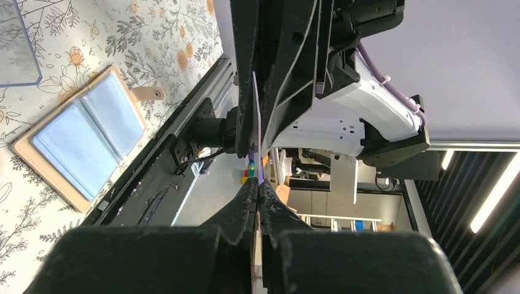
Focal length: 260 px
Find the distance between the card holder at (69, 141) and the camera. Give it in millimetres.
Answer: 276 mm
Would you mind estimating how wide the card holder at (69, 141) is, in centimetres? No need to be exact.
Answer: 6 cm
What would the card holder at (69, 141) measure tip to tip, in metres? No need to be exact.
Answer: 0.09 m
